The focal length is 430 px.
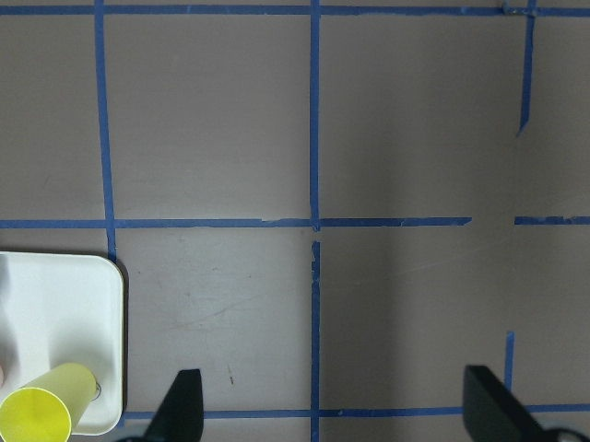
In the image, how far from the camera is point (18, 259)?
504mm

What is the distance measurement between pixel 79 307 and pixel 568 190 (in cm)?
60.1

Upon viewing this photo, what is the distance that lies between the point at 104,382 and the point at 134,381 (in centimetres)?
3.5

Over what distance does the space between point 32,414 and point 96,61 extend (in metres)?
0.408

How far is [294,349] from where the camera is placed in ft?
1.726

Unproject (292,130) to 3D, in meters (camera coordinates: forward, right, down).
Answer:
(0.495, -0.006, -0.107)

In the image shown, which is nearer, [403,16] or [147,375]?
[403,16]

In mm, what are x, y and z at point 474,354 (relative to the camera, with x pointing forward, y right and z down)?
(532, 220, 164)

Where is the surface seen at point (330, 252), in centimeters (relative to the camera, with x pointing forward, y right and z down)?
(51.3, 3.9, 3.6)

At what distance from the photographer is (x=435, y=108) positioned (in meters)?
0.496

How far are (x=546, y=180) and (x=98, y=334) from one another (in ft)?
1.864

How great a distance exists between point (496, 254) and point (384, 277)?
5.43 inches

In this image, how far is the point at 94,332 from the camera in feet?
1.692

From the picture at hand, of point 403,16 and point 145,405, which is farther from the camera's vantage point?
point 145,405

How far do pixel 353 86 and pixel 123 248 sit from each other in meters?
0.330

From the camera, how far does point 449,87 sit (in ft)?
1.618

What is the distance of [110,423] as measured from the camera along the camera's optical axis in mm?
525

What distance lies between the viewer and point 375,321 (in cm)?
52.4

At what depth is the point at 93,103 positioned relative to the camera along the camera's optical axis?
19.18 inches

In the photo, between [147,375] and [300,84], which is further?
[147,375]

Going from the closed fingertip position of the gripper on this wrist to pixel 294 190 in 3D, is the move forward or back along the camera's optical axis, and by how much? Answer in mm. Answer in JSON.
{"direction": "forward", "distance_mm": 343}

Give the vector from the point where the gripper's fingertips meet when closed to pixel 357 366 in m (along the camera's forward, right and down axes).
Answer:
(0.370, 0.061, 0.120)

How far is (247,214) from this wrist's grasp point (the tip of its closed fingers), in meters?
0.359

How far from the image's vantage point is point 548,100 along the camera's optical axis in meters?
0.497

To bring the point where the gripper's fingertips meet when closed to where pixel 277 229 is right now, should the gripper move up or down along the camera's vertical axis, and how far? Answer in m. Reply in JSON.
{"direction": "up", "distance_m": 0.049}
